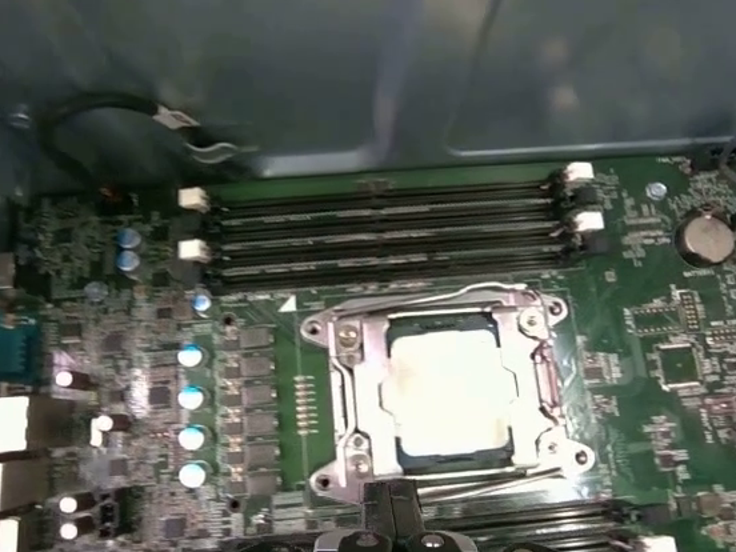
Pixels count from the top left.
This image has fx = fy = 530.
Input: Which object lies further away from the lens, the spot at (435, 176) or the spot at (475, 95)?
Output: spot at (435, 176)
Input: Work out how far the spot at (79, 220) is from the camera's viewpoint. Report lengths in mm. Leave out the unit.
Output: 207
Input: How much distance separates the camera from the spot at (6, 354) (mm)? Leave out the unit.
Output: 184
